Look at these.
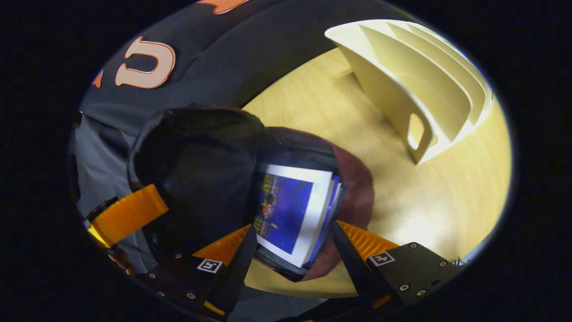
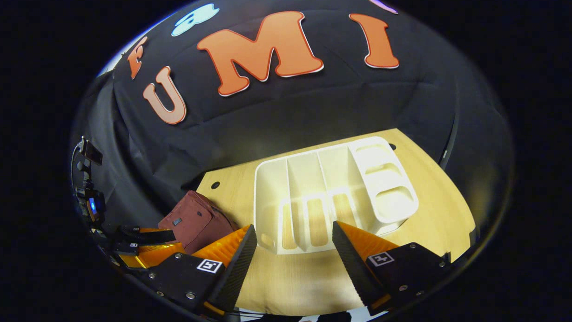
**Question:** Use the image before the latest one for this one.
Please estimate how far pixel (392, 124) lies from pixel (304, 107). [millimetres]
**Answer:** Approximately 236 mm.

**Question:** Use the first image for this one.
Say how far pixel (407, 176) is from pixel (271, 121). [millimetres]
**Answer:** I'd say 396 mm.

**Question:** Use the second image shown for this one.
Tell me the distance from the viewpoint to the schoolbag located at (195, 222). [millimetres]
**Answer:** 410 mm or so.

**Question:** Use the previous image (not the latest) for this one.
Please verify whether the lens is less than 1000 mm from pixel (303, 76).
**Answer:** Yes.

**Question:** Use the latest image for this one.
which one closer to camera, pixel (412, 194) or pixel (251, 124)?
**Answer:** Pretty sure it's pixel (412, 194).

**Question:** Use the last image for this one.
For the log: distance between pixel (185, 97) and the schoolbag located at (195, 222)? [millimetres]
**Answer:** About 528 mm, straight-line.

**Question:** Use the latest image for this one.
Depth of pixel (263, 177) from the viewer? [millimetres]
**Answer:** The depth is 391 mm.

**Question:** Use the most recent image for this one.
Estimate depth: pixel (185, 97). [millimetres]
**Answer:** The camera is 439 mm from pixel (185, 97).

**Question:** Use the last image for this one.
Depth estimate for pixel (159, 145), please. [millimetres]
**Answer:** Roughly 629 mm from the viewpoint.

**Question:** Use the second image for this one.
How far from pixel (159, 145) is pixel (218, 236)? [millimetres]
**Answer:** The distance is about 681 mm.

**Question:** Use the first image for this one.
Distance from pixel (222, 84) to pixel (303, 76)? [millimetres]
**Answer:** Roughly 287 mm in a straight line.

